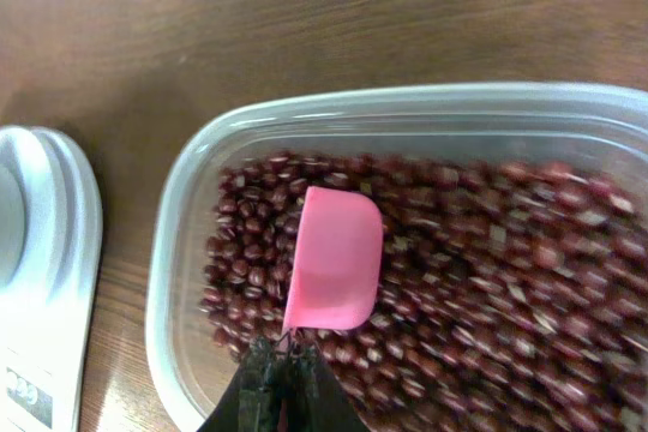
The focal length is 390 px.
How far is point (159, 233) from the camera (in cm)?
14.4
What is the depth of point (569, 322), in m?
0.105
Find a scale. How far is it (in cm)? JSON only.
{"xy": [22, 331], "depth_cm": 27.3}
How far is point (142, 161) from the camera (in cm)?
26.3
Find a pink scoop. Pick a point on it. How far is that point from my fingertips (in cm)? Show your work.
Where the fingertips would meet: at (291, 358), depth ~ 9.5 cm
Pink scoop: at (339, 246), depth ~ 11.9 cm
Forward = object depth - fingertip depth = 11.9 - 9.5 = 2.4 cm
Right of the fingertips ~ 1.4 cm
Down from the fingertips ~ -2.5 cm
Total distance = sqrt(forward**2 + right**2 + down**2) = sqrt(2.4**2 + 1.4**2 + (-2.5)**2) = 3.7 cm
